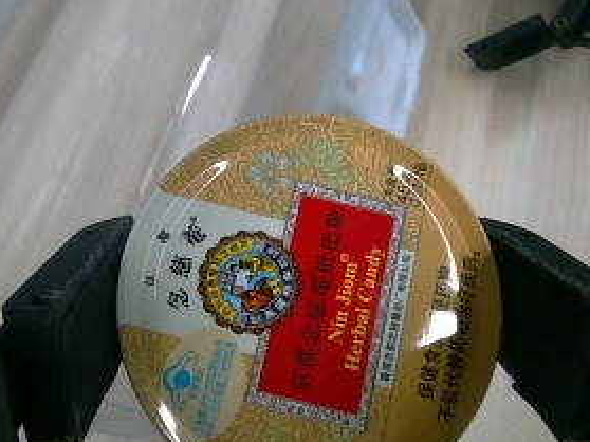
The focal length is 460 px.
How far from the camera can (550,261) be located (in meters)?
0.081

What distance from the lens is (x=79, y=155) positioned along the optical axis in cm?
24.8

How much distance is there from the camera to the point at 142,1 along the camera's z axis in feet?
0.927

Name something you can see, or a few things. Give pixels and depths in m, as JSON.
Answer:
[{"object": "round gold candy tin", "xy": [309, 297], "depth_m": 0.081}, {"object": "box", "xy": [24, 121], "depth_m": 0.251}]

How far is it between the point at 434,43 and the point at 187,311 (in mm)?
267

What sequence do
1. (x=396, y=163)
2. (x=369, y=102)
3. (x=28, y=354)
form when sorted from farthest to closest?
(x=369, y=102)
(x=396, y=163)
(x=28, y=354)

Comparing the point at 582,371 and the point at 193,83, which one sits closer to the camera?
the point at 582,371

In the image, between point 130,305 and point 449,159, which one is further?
point 449,159

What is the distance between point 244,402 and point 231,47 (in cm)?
24.4

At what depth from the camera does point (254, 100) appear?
0.267m

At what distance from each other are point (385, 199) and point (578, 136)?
0.246 meters

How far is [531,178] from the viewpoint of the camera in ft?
0.869

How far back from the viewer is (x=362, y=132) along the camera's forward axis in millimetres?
85

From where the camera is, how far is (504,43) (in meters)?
0.255

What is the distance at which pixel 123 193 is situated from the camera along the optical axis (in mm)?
243

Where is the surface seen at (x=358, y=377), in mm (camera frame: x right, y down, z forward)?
(11, 27, 79)

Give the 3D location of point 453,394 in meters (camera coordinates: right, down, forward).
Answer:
(0.027, 0.029, 0.080)
